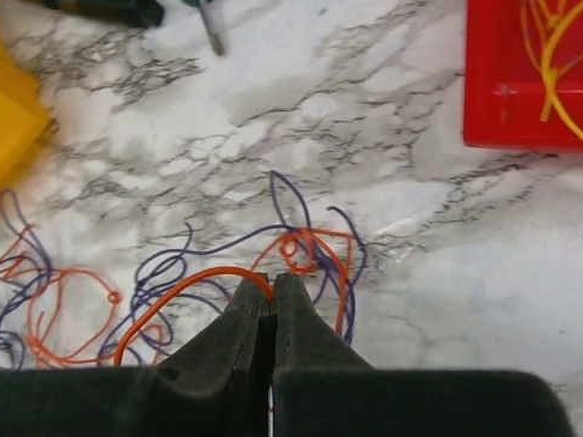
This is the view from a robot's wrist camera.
farther one between the spot at column 249, row 366 and the spot at column 558, row 178 ... spot at column 558, row 178
the spot at column 518, row 173 camera depth (m) ... 0.207
the spot at column 71, row 357 / the spot at column 518, row 173 distance (m) ... 0.284
3D dist the spot at column 563, row 98 to the spot at column 91, row 423 (m) ... 0.180
